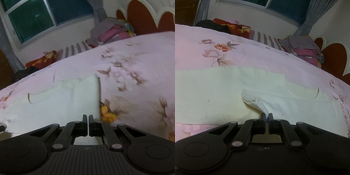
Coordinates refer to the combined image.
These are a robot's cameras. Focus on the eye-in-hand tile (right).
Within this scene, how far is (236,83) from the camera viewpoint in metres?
0.204

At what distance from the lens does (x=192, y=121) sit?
0.117 meters

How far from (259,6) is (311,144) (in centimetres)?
188.1

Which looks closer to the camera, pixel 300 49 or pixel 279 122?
pixel 279 122

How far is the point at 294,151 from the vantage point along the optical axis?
5.0cm

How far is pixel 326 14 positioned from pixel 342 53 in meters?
0.982

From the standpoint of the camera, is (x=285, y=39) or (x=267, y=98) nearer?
(x=267, y=98)

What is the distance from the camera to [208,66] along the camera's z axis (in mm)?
205

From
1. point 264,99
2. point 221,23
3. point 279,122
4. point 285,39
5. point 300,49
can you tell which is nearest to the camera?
point 279,122

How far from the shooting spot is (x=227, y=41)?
1.027 feet

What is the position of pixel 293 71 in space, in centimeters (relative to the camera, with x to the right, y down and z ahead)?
(11.1, -5.9, 34.7)

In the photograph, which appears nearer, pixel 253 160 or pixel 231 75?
pixel 253 160

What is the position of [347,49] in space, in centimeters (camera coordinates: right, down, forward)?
(117.2, -56.0, 95.2)

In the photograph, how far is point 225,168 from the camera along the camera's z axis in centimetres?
3.6

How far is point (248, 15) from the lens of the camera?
136.9 cm

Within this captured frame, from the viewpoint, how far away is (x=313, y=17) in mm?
1312

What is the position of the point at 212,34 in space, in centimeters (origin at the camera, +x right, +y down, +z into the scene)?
(-19.7, -20.7, 31.7)

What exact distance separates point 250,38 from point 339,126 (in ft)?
4.200

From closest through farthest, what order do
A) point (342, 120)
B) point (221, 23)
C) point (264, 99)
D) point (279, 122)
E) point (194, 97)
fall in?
point (279, 122) → point (194, 97) → point (264, 99) → point (342, 120) → point (221, 23)

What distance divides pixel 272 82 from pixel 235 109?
0.126 m

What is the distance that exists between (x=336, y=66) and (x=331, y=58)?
0.183 metres

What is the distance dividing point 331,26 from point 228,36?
1.974 m

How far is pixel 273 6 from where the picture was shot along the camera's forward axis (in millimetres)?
1312
